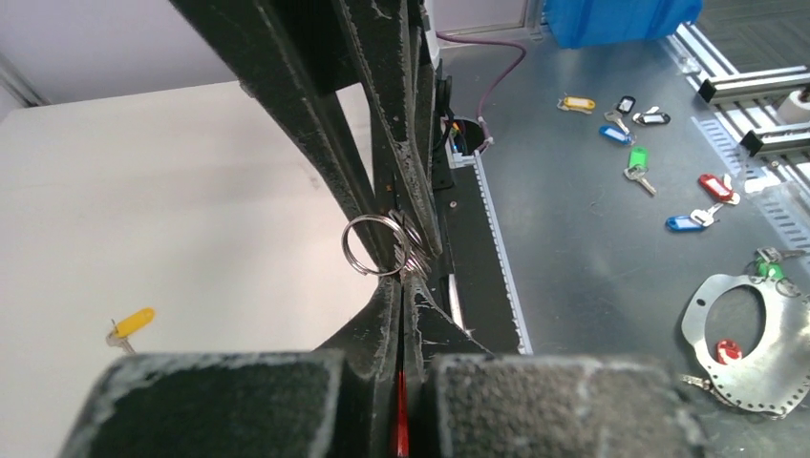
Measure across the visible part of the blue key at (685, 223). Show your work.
Real span ≈ 3.8 cm
Opposite edges: (666, 223), (698, 223)
Span in pixels = 698 − 666 = 32 px
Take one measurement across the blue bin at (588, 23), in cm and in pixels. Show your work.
Real span ≈ 22.3 cm
Opposite edges: (548, 24), (678, 24)
Span in pixels = 678 − 548 = 130 px
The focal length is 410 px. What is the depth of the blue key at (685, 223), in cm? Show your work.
Depth = focal length × real span ÷ span in pixels = 410 × 3.8 ÷ 32 = 48.7 cm
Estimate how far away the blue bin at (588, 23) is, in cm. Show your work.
Depth = focal length × real span ÷ span in pixels = 410 × 22.3 ÷ 130 = 70.3 cm
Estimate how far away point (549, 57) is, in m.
0.743
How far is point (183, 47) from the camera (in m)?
0.789
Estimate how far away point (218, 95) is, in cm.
76.9
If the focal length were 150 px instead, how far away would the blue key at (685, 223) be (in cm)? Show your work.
Depth = focal length × real span ÷ span in pixels = 150 × 3.8 ÷ 32 = 17.8 cm
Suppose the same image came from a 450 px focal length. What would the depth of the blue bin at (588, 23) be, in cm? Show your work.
Depth = focal length × real span ÷ span in pixels = 450 × 22.3 ÷ 130 = 77.2 cm
